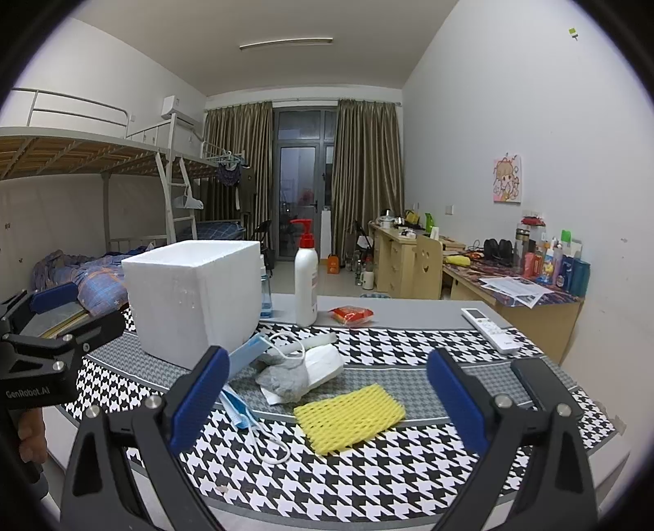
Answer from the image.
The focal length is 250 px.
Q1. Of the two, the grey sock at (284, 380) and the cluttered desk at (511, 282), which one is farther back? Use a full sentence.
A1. Depth comparison of the grey sock at (284, 380) and the cluttered desk at (511, 282): the farther is the cluttered desk.

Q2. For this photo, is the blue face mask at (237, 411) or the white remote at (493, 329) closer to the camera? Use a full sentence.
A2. Comparing how far the blue face mask at (237, 411) and the white remote at (493, 329) are from the camera, the nearer is the blue face mask.

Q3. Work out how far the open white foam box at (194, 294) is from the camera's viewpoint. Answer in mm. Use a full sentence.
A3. The photo places the open white foam box at (194, 294) at a depth of 265 millimetres.

